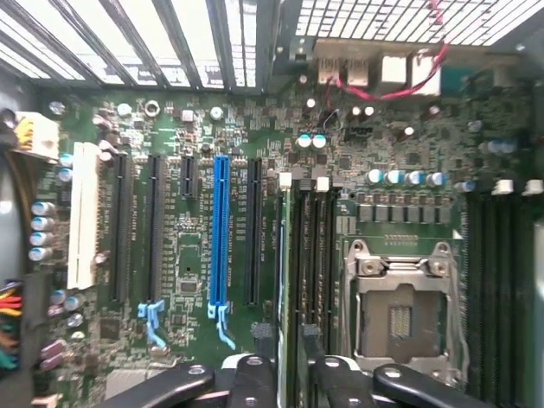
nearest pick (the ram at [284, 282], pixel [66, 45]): Pixel [66, 45].
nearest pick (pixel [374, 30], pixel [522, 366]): Pixel [374, 30].
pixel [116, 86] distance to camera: 8.4 inches.
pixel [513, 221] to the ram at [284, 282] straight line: 6.1 inches.
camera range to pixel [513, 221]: 8.8 inches.
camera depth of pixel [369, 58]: 8.1 inches.
